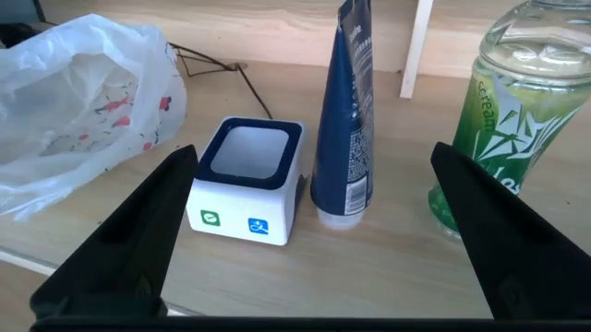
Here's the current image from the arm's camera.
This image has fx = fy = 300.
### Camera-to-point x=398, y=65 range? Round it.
54 cm

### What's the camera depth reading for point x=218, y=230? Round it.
28 cm

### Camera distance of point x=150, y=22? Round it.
66 cm

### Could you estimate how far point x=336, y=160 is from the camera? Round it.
22 cm

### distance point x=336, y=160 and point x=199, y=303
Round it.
18 cm

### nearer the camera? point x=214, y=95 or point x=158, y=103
point x=158, y=103

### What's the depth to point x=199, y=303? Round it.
27 cm

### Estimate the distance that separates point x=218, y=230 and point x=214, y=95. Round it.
33 cm

